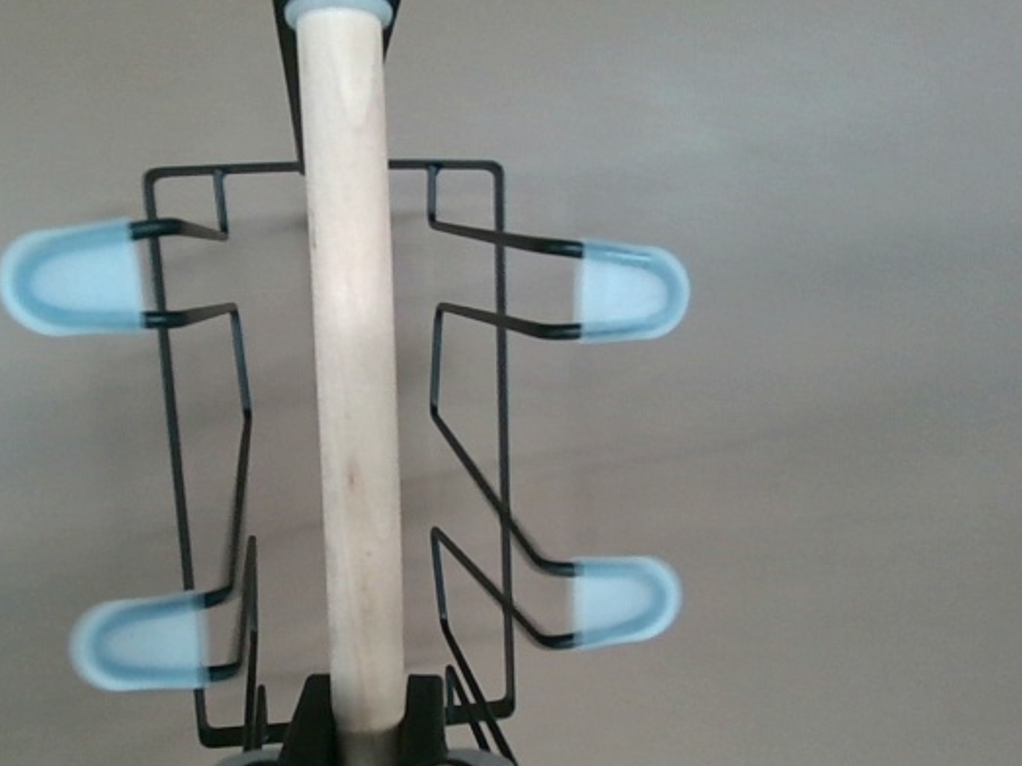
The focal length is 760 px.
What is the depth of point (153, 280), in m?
0.352
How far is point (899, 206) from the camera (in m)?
0.380
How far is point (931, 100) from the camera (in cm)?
37.1
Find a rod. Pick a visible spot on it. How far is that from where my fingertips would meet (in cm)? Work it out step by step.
Where the fingertips would meet: at (374, 718), depth: about 16.4 cm
Rod: at (340, 38), depth: about 12.0 cm
Forward = object depth - fingertip depth = 12.0 - 16.4 = -4.4 cm
Right of the fingertips: about -0.3 cm
Down from the fingertips: about -12.5 cm
Distance = sqrt(forward^2 + right^2 + down^2) = sqrt((-4.4)^2 + (-0.3)^2 + (-12.5)^2) = 13.3 cm
